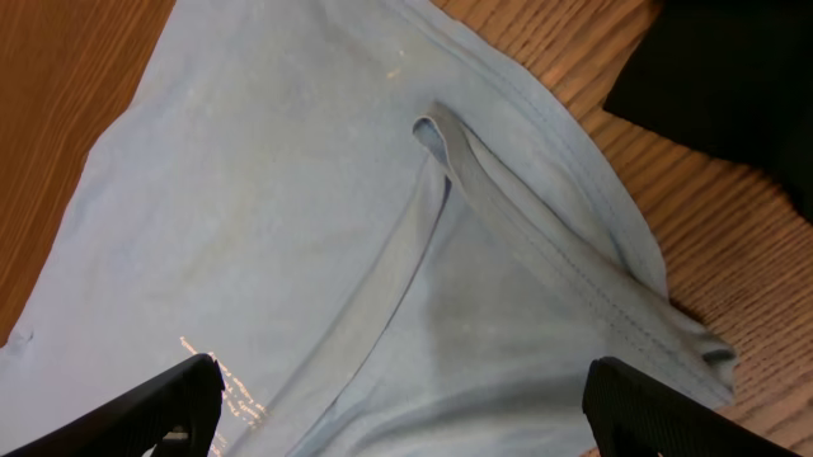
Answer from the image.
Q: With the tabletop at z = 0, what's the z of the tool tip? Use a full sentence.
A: The fingertips are 11.6 cm off the tabletop.
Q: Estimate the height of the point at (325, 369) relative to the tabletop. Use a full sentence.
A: The point at (325, 369) is 0.0 cm above the tabletop.
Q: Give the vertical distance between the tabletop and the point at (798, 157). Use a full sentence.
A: The point at (798, 157) is 1.7 cm above the tabletop.
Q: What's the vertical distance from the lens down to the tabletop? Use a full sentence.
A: The lens's height over the tabletop is 20.0 cm.
